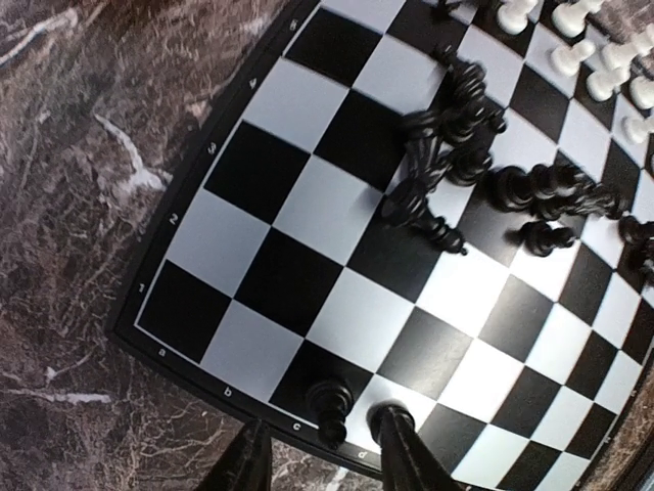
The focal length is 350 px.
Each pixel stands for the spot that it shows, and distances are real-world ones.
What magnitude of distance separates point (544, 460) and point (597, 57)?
0.223m

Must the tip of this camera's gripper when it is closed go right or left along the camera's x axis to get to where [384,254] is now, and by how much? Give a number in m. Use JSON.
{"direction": "right", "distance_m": 0.023}

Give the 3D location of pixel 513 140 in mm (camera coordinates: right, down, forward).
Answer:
(85, -46, 133)

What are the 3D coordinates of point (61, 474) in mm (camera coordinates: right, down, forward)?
(-162, 143, 147)

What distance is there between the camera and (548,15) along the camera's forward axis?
0.133 metres

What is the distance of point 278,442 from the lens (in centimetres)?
14.9

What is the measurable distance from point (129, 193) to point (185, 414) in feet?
0.356

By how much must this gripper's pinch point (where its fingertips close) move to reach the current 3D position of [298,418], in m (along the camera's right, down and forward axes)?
(-0.010, 0.016, 0.040)

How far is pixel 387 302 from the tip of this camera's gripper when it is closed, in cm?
5.7

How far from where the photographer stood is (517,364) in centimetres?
13.4

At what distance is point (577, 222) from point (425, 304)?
0.087 meters

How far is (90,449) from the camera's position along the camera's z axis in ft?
0.483

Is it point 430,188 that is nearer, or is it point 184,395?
point 430,188

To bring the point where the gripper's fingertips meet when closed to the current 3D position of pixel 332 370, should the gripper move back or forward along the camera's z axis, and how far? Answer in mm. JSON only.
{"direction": "forward", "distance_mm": 40}

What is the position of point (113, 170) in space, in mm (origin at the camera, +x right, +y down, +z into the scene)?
(-98, -37, 146)

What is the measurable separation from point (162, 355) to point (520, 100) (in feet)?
0.632

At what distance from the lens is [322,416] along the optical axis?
0.112 metres

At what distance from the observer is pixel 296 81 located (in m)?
0.131

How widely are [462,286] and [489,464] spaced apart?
0.307 feet

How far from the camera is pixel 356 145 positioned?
13.2cm

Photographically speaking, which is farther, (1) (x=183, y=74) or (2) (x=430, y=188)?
(1) (x=183, y=74)

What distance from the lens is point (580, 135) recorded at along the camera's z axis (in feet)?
0.437

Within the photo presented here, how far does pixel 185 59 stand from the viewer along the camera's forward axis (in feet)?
0.480

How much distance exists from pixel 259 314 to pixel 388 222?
0.059 m
